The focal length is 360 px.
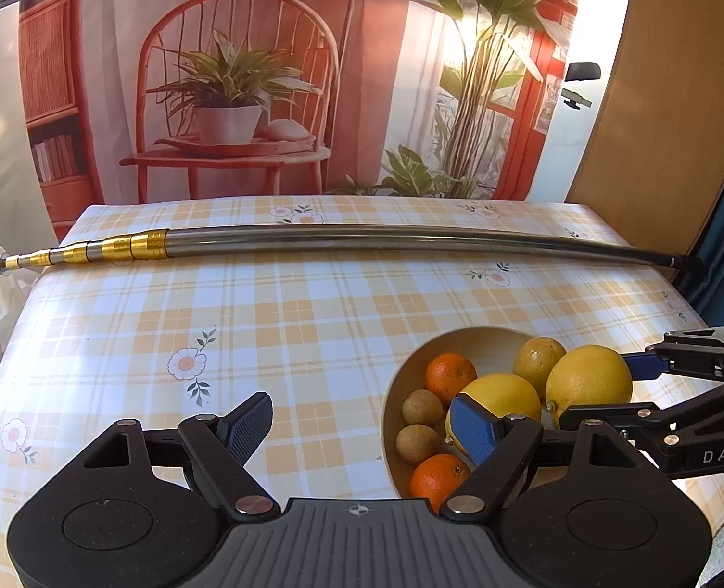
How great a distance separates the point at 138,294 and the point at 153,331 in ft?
0.178

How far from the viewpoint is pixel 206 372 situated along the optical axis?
24.5 centimetres

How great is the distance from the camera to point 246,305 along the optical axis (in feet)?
0.991

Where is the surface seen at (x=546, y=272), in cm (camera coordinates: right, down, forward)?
(23.0, -2.9, 40.8)

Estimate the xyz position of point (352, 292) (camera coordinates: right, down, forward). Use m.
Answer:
(-0.009, -0.002, 0.333)

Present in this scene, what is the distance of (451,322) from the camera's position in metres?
0.319

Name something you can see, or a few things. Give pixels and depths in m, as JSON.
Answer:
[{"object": "metal pole", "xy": [366, 241], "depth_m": 0.368}, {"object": "worktop", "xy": [294, 335], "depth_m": 0.284}]

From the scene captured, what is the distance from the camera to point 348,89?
635 millimetres

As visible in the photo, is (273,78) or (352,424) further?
(273,78)

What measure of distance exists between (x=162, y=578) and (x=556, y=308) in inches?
15.99

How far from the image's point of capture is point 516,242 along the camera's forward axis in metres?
0.407

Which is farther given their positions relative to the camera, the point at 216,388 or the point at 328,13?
the point at 328,13

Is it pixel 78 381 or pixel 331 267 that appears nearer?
pixel 78 381

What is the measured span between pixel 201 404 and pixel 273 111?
0.609 metres

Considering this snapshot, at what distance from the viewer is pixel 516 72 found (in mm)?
620

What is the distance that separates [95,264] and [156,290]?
104mm

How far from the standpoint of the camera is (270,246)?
351 millimetres

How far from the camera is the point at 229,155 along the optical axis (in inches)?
26.86
